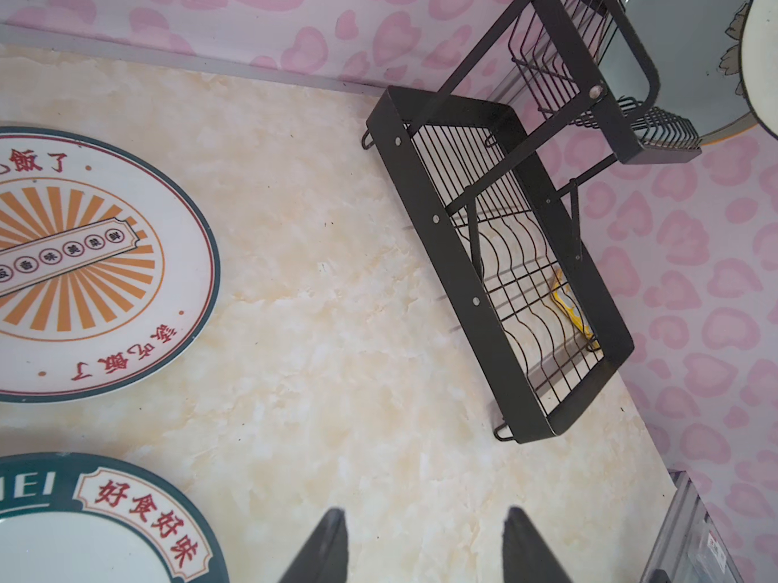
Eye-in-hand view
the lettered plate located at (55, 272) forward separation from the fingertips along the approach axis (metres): 0.18
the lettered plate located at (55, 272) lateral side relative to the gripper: left
